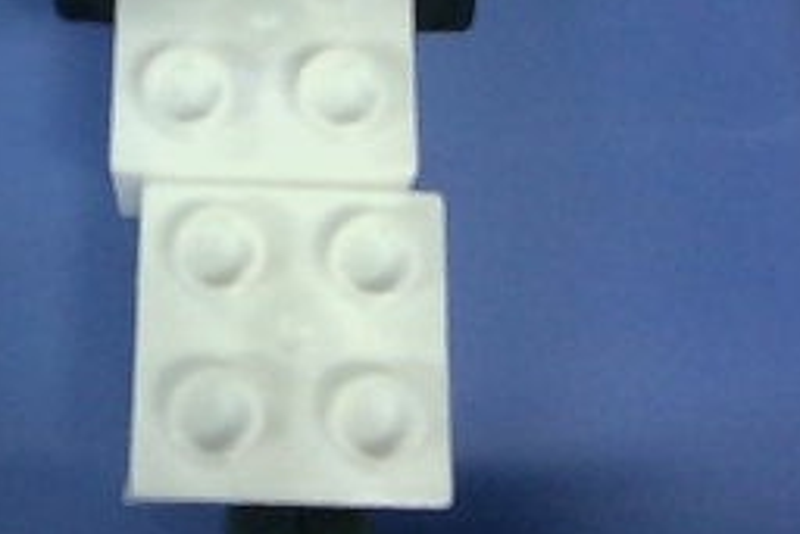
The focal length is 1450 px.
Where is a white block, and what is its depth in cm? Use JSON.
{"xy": [289, 345], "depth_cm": 14.3}
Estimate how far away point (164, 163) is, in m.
0.147
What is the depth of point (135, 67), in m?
0.151
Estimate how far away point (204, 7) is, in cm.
15.3
